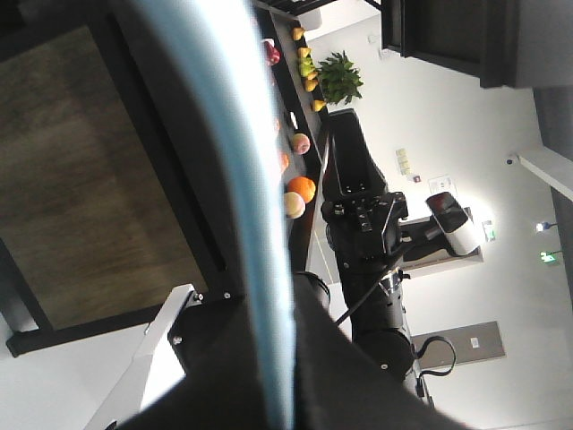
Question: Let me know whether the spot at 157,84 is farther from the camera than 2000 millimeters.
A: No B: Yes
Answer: A

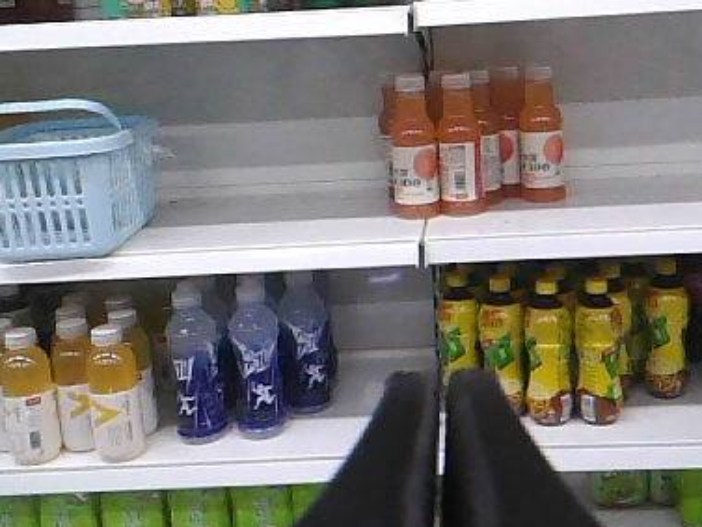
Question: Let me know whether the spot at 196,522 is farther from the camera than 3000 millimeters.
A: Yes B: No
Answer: B

